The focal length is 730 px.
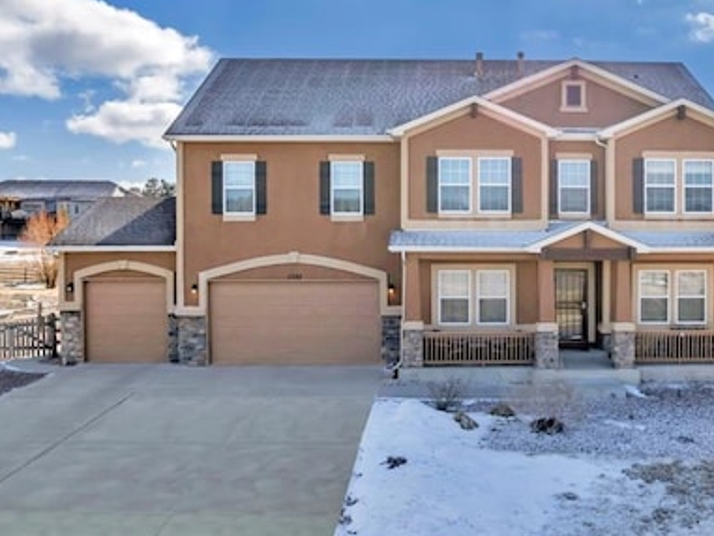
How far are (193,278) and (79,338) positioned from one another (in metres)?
3.28

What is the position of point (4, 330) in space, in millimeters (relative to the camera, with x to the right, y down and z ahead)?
(-9294, 1680, 19929)

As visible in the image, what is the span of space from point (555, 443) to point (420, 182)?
7.94 meters

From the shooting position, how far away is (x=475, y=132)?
1716cm

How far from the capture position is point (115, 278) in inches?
745

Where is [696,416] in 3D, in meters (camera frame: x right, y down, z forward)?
(6.12, 2.68, 12.75)

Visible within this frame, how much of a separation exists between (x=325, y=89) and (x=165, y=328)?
7798mm

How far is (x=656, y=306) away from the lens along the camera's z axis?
1707 centimetres

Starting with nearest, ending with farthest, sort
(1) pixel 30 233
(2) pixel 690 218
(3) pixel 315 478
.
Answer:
(3) pixel 315 478
(2) pixel 690 218
(1) pixel 30 233

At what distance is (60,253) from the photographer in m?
18.8

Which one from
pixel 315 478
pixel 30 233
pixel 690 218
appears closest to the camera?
pixel 315 478

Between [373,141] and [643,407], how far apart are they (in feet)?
29.5

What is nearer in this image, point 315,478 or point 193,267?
point 315,478

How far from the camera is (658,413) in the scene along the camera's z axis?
43.0 feet

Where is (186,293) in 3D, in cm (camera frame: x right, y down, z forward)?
(-421, 64, 1849)

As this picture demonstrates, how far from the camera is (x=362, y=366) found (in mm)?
18041

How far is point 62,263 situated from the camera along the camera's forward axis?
18.9 metres

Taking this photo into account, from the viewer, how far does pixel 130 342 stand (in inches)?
744

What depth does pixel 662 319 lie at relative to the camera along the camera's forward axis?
671 inches

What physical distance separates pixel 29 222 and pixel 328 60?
148ft

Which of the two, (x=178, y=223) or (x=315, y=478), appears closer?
(x=315, y=478)

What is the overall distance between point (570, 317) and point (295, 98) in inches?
365
